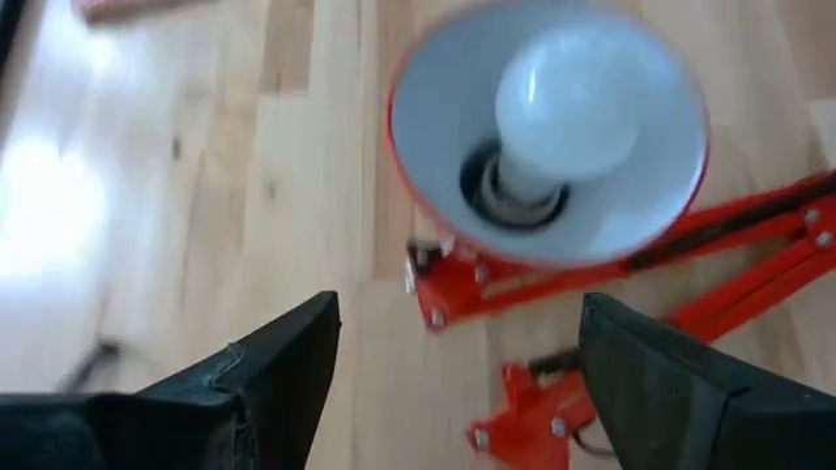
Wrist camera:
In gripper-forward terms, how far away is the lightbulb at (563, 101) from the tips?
Approx. 5.7 centimetres.

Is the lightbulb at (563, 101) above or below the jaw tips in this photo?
In the photo, the lightbulb at (563, 101) is above the jaw tips.

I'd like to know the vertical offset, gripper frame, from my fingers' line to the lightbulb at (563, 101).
It's 5.0 centimetres up.

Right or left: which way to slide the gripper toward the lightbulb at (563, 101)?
I'd say right.

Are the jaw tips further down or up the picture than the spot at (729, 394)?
In the picture, the jaw tips appear further up.

